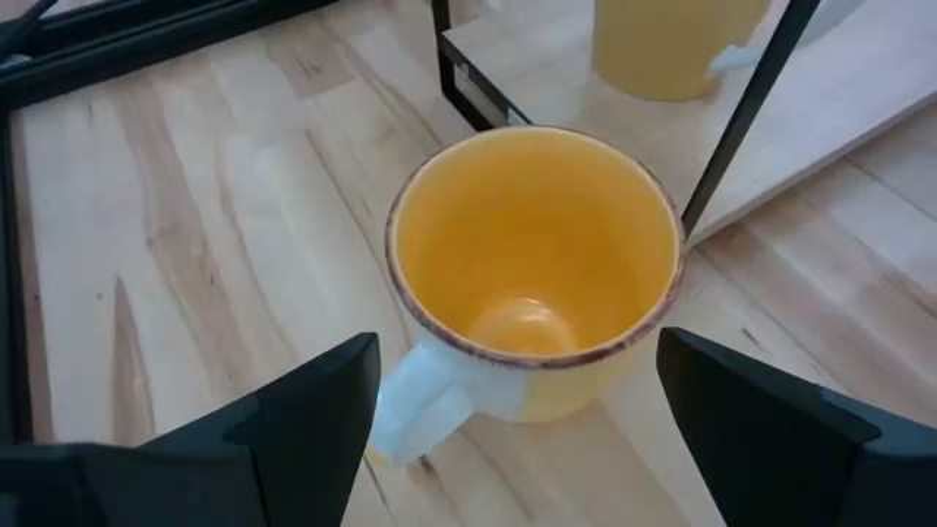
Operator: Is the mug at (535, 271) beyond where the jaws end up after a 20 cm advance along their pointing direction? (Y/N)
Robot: N
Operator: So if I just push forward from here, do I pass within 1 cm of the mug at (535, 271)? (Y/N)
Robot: N
